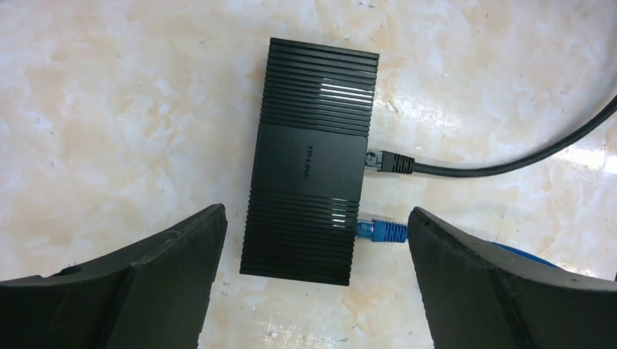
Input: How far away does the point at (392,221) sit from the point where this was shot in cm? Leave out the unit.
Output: 21
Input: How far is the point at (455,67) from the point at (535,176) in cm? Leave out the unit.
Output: 10
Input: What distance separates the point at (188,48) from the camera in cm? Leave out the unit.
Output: 21
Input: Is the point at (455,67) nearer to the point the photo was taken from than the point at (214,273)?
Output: no
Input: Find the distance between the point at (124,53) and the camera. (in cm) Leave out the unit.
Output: 20
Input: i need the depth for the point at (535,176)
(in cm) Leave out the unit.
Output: 22
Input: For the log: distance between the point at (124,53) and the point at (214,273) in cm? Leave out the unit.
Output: 16
